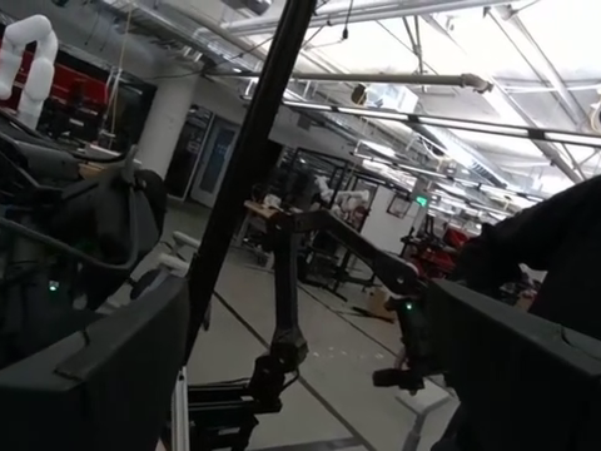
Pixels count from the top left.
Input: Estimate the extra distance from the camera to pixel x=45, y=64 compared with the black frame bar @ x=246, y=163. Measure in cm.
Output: 134 cm
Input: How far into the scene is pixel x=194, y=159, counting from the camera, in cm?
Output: 528 cm
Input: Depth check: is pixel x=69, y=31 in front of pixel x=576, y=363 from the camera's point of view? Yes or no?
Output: no
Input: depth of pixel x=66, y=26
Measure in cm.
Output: 463 cm
